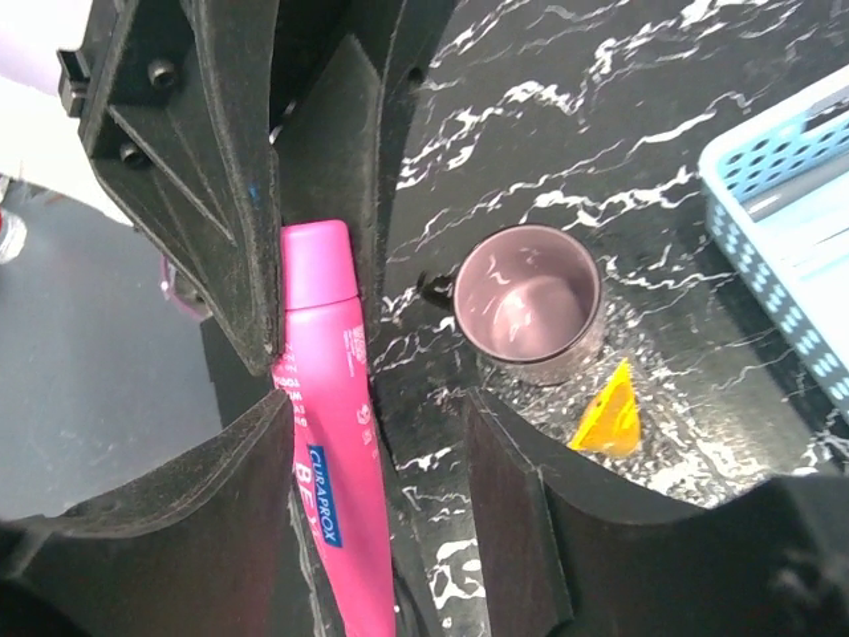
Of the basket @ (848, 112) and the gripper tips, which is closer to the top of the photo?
the basket @ (848, 112)
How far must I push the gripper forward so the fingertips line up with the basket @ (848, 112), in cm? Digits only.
22.5
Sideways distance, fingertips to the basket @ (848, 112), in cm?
right by 28.2
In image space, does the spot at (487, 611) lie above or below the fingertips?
below
